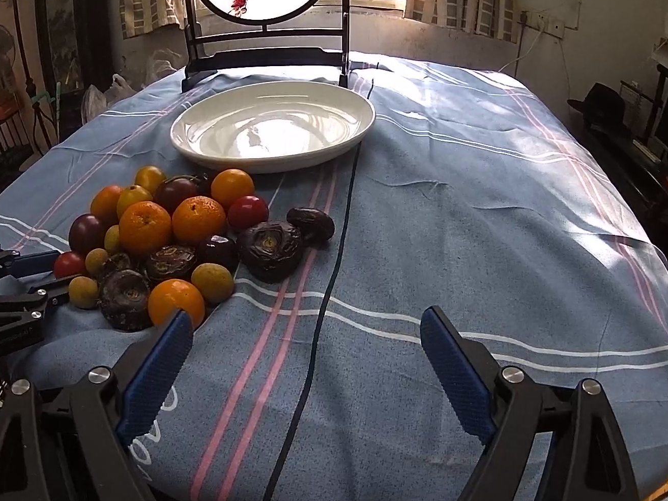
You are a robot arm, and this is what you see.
Looking at the picture, what's the actual width of the dark wrinkled fruit @ 270,247? Tell me briefly.
=> I'd put it at 4.4 centimetres.
Tell me the distance from the viewpoint to the cloth @ 473,208. Tell me briefly.
=> 26.1 centimetres.
What depth does the camera see the dark wrinkled fruit @ 270,247 at? Tell me briefly.
=> Maybe 21.3 centimetres.
Pick the farther one: the white plate or the red tomato @ 250,210. Tell me briefly.
=> That would be the white plate.
